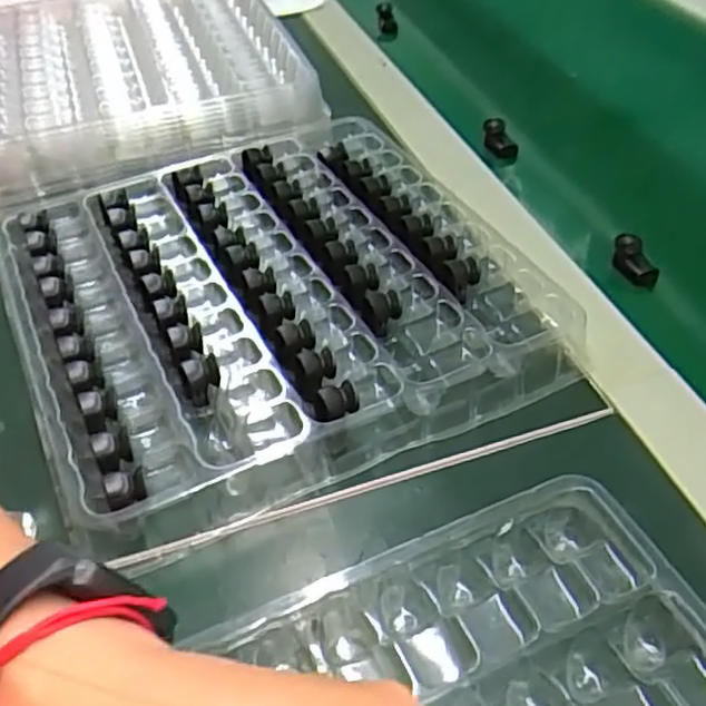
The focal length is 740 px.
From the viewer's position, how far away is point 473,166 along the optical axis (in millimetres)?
508

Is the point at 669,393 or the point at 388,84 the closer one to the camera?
the point at 669,393

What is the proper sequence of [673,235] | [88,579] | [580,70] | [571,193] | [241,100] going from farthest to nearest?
1. [673,235]
2. [580,70]
3. [571,193]
4. [241,100]
5. [88,579]

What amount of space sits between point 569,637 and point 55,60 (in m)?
0.551

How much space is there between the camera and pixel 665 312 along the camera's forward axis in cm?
221.1

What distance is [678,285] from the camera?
83.19 inches

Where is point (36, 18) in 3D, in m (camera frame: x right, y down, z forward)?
(-0.264, -0.279, 0.617)

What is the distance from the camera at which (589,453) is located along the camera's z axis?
0.342 metres

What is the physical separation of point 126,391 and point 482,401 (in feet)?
0.567

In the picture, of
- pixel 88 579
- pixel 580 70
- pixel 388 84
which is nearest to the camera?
pixel 88 579

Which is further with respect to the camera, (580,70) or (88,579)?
(580,70)

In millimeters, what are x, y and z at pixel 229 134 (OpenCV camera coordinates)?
(-85, -151, 512)

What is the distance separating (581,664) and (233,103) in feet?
1.327

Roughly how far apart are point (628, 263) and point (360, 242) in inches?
6.33

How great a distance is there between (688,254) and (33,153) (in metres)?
1.945

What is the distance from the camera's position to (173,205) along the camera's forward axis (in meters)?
0.436

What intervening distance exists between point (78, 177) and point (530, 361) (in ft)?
1.040

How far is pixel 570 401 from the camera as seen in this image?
1.183 ft

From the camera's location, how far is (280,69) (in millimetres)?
552

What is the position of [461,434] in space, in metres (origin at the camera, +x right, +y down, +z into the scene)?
(0.051, 0.038, 0.347)

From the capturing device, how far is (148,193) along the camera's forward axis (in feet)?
1.522

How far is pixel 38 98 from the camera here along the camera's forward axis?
50.5cm

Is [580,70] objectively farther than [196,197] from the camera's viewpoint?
Yes
